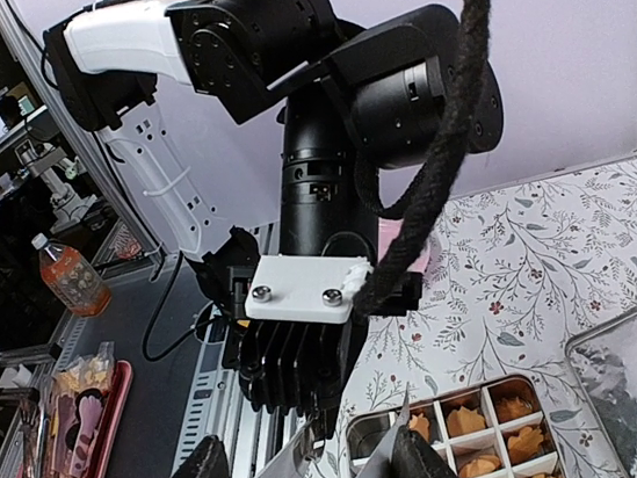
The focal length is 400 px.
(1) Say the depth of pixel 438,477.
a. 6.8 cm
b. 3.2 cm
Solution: a
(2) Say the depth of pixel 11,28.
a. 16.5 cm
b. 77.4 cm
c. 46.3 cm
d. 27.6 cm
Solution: c
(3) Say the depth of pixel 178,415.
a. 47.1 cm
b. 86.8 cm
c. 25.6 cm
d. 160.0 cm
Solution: a
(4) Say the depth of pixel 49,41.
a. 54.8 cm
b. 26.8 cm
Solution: b
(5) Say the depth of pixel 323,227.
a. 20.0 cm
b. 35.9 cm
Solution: a
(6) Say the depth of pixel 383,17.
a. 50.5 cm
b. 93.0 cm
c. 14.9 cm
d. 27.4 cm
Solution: a
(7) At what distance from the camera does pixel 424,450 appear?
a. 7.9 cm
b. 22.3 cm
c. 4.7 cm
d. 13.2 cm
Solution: a
